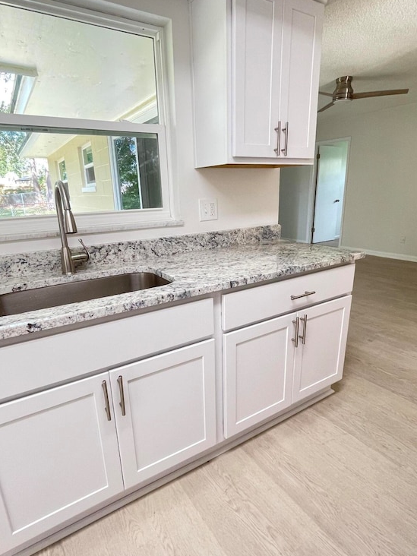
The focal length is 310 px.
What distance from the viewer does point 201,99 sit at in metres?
1.62

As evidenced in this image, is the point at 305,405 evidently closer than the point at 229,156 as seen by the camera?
No

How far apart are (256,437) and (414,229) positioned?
485 centimetres

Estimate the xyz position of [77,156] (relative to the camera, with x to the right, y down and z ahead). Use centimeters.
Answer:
(-65, -60, 157)

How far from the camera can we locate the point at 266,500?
4.15ft

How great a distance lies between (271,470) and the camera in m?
1.40

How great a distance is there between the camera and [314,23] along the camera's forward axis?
1603 millimetres

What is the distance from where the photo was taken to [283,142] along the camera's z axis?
63.7 inches

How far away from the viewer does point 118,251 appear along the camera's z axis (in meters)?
1.61

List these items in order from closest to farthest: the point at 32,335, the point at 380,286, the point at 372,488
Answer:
1. the point at 32,335
2. the point at 372,488
3. the point at 380,286

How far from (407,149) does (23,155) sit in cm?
545

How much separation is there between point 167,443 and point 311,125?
5.59ft

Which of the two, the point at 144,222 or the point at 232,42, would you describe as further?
the point at 144,222

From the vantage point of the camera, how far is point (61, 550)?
1.08m

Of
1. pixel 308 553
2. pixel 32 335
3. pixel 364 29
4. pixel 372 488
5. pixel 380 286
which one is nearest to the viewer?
pixel 32 335

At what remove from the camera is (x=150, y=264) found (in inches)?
61.2

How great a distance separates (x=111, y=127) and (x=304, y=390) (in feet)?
5.53

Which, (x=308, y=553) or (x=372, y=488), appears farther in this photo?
(x=372, y=488)

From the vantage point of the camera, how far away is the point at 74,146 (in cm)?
154

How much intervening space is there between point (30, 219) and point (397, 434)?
2102 millimetres

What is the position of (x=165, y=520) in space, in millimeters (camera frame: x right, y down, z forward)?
(-166, 942, 1179)

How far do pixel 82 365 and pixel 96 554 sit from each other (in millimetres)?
700

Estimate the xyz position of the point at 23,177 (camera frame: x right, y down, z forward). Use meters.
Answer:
(-0.85, -0.46, 1.43)
